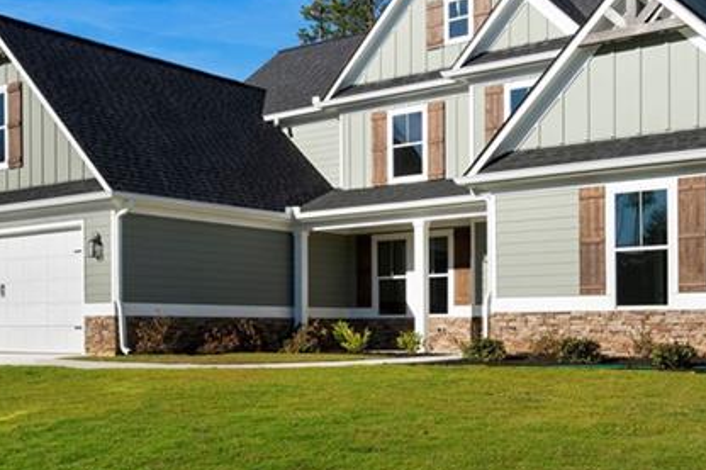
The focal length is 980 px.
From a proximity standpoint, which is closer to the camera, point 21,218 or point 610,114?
point 610,114

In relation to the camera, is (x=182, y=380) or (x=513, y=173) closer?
(x=182, y=380)

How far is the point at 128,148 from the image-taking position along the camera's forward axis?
20.3m

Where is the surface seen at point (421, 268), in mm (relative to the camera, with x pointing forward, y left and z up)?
(20635, -1414, -739)

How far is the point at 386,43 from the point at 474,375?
13.3 meters

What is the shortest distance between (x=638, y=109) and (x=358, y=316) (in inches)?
349

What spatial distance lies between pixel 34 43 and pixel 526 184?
1141 cm

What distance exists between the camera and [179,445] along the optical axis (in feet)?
25.9

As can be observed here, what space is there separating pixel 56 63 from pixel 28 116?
4.44 ft

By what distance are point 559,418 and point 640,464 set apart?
5.92ft

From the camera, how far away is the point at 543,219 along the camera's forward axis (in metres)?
16.8

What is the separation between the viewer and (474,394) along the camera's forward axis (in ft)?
33.5

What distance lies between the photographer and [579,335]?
16027mm

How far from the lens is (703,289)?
1524 cm

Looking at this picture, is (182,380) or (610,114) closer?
(182,380)

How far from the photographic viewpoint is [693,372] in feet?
40.5

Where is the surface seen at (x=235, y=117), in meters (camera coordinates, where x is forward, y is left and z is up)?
(24.51, 2.93, 2.84)

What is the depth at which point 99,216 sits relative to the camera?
63.1 feet

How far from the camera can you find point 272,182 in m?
22.7

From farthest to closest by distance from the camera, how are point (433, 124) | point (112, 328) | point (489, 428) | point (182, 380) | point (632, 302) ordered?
point (433, 124) → point (112, 328) → point (632, 302) → point (182, 380) → point (489, 428)

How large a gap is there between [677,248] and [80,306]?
36.8 feet

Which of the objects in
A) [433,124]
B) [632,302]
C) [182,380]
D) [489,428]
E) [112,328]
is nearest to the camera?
[489,428]

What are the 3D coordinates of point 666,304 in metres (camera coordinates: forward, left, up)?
(15.52, -4.84, -1.11)
